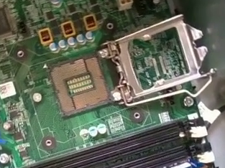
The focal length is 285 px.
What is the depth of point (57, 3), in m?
0.22
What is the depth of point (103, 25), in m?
0.23
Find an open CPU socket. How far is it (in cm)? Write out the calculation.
Position in the image: (80, 84)
Endpoints: (55, 92), (103, 77)
Size in the image = √((103 − 55)² + (92 − 77)²) = 50 px
Real size ≈ 4.0 cm
Depth = focal length × real size / size in the image = 285 × 4.0 / 50 = 22.8 cm
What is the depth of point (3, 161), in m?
0.23
